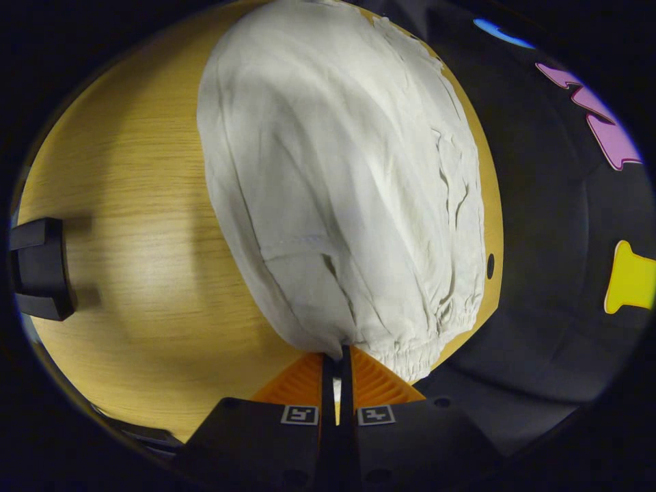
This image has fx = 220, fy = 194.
Query: The point at (504, 339) and the point at (404, 226): which one is nearer to the camera?
Result: the point at (404, 226)
Query: Depth to the point at (195, 216), please.
Result: about 9.7 centimetres
Query: What distance is the point at (439, 158) from the camera at?
Result: about 21.3 centimetres
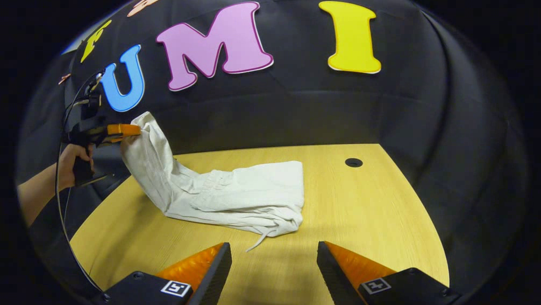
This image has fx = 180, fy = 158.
Query: The trousers at (240, 197) and the smooth wood-grain desk at (353, 216): which one is nearer to the camera?
Result: the smooth wood-grain desk
Query: Depth to the point at (360, 252), please.
Result: about 22.5 centimetres
Query: What distance is the thin drawstring at (260, 240) from the camera at?
Result: about 29.2 centimetres
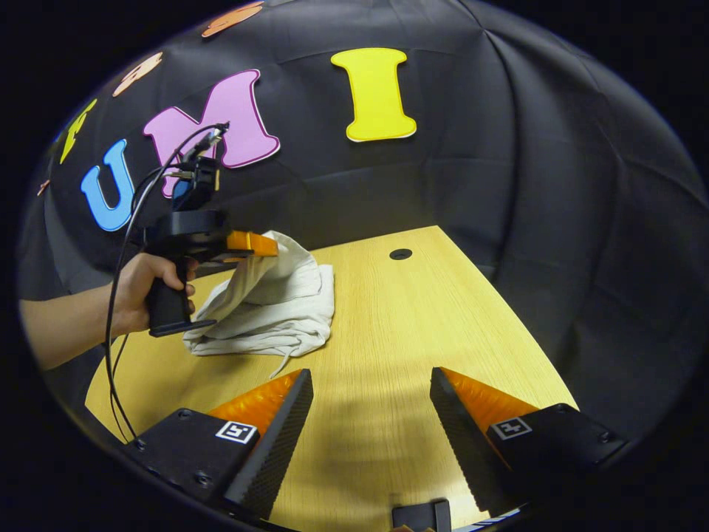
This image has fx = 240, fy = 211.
Query: The white trousers at (272, 307) and the wooden table at (405, 325): which one is nearer to the camera?
Result: the wooden table
Query: Depth to the point at (540, 361), please.
Result: about 21.4 centimetres
Query: What distance is the point at (387, 357) from the camera at?
Result: about 31.3 centimetres
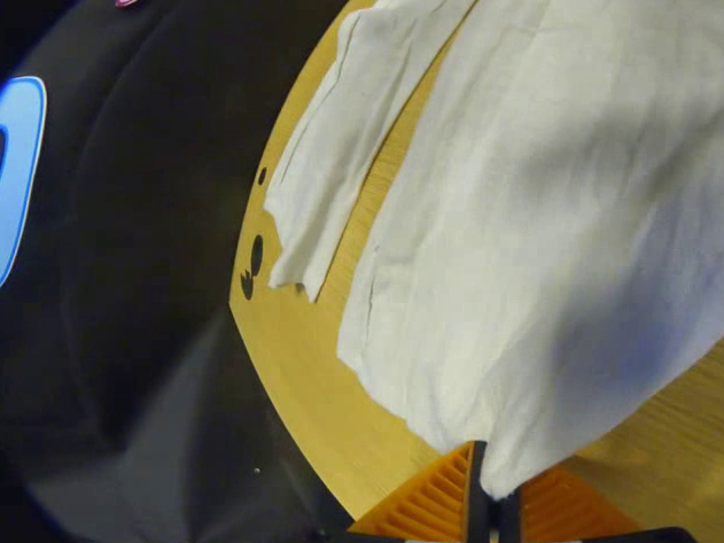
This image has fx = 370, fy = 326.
Query: The point at (717, 257) and the point at (602, 226): which one is nearer to the camera?
Result: the point at (717, 257)
Query: Depth to the point at (693, 39), please.
Result: about 7.1 centimetres
Query: What distance is the point at (600, 468) from the camera at?
Result: about 9.6 centimetres
